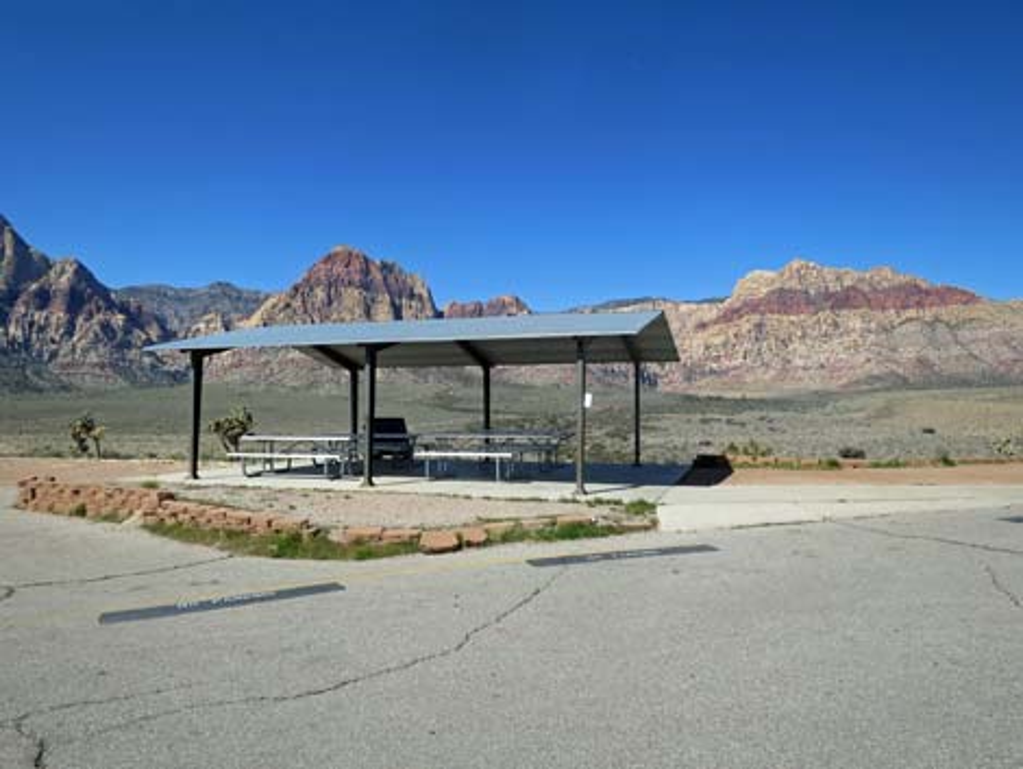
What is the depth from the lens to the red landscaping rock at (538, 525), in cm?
973.8
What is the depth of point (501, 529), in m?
9.45
